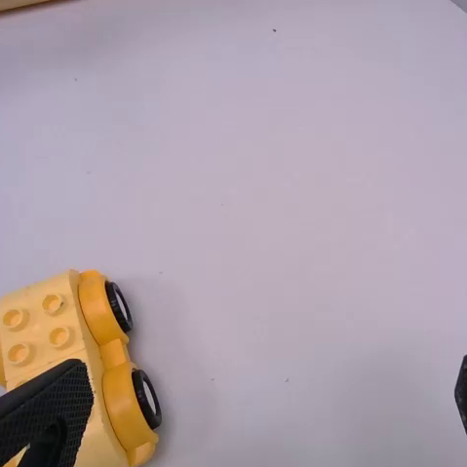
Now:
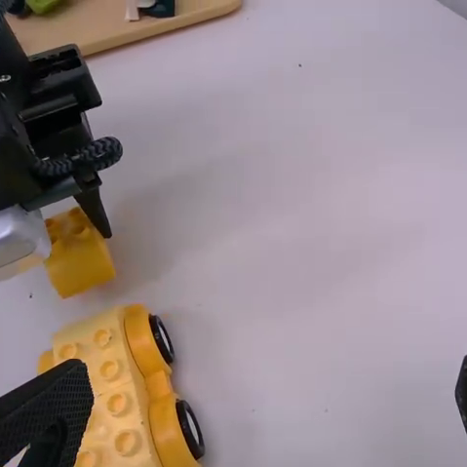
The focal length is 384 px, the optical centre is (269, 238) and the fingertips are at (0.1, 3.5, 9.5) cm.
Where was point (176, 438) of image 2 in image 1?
[132, 407]
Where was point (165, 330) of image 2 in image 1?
[122, 297]
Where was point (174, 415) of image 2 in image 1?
[129, 385]
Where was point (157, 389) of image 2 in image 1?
[112, 358]
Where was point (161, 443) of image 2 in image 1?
[115, 412]
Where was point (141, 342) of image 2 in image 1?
[96, 310]
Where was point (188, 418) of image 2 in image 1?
[145, 388]
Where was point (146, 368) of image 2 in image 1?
[101, 336]
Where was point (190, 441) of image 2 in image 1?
[146, 410]
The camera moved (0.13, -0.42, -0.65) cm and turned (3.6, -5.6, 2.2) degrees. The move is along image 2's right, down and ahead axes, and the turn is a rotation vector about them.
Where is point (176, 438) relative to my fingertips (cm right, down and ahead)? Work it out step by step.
In image 1: (132, 407)
Lens distortion: small
Corrected for the turn = (132, 407) rotated by (-3.6, 5.6, -2.2) degrees = (177, 436)
Shift in y = 436 - 438 = -2 px, too small to triangulate
Depth ~ 15.9 cm
Right of the camera = (x - centre x) * depth / focal length = (176 - 269) * 15.9 / 384 = -3.9 cm
Down from the camera = (y - centre y) * depth / focal length = (438 - 238) * 15.9 / 384 = 8.3 cm
From the fingertips = (right, down, depth) - fingertips = (-3.9, 8.3, 15.9) - (0.1, 3.5, 9.5) = (-4.0, 4.8, 6.4) cm
Would closing now pinch that exact spot? no
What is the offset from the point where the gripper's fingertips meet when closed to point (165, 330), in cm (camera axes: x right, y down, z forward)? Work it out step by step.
In image 1: (122, 297)
Lens distortion: small
Corrected for the turn = (122, 297) rotated by (-3.6, 5.6, -2.2) degrees = (165, 325)
Shift in y = 325 - 330 = -5 px, too small to triangulate
Depth ~ 21.0 cm
Right of the camera = (x - centre x) * depth / focal length = (165 - 269) * 21.0 / 384 = -5.7 cm
Down from the camera = (y - centre y) * depth / focal length = (330 - 238) * 21.0 / 384 = 5.0 cm
From the fingertips = (right, down, depth) - fingertips = (-5.7, 5.0, 21.0) - (0.1, 3.5, 9.5) = (-5.8, 1.5, 11.5) cm
Would closing now pinch that exact spot? no
